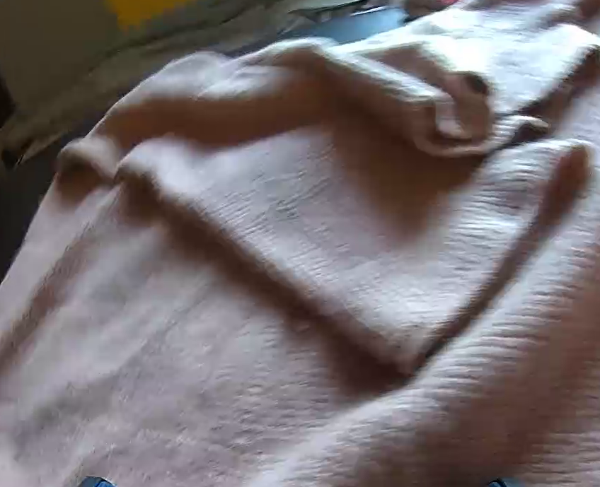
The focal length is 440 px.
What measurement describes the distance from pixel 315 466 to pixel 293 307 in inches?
2.61

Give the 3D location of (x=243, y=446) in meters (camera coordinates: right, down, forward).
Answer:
(-0.020, 0.069, 0.138)

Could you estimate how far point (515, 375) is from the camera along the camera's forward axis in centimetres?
11.5

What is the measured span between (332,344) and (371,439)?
0.04 metres

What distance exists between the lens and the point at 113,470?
145 millimetres

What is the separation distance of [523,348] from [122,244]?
21.1 cm

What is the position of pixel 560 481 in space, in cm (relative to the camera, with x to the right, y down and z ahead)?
(8.3, 6.8, 10.4)

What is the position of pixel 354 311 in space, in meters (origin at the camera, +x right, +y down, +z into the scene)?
(0.019, 0.024, 0.152)

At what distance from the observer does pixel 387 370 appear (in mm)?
139

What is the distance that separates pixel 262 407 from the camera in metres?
0.15

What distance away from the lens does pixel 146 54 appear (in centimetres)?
73.5

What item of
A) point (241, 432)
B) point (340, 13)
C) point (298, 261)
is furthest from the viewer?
point (340, 13)

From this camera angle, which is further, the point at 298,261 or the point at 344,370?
the point at 298,261

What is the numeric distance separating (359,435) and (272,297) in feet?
0.24

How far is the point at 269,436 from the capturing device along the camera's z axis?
5.43 inches

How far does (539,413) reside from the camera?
0.382ft

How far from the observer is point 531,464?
0.11 m

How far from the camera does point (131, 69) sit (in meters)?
0.72

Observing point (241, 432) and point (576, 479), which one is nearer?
point (576, 479)

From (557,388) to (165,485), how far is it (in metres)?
0.14

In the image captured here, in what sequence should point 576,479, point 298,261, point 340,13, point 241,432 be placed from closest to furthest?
point 576,479 < point 241,432 < point 298,261 < point 340,13

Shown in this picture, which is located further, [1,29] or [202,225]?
[1,29]

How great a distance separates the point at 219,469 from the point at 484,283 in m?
0.11
